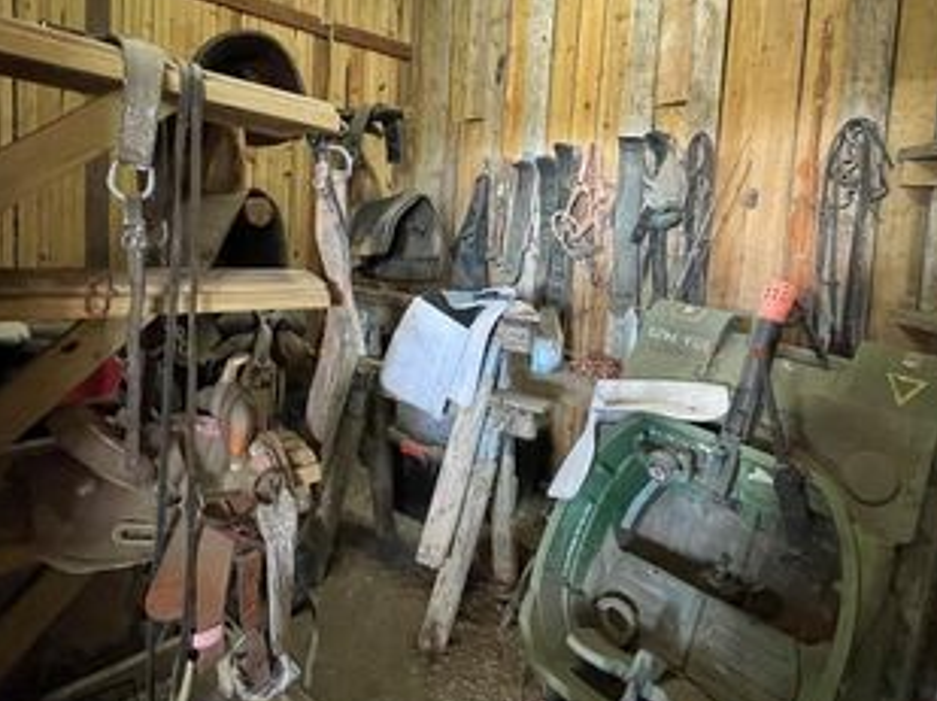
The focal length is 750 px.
Q1. What's the range from the camera to the white cloth at (629, 405)? Tell me briefly.
A1. The distance between the lens and the white cloth at (629, 405) is 145cm.

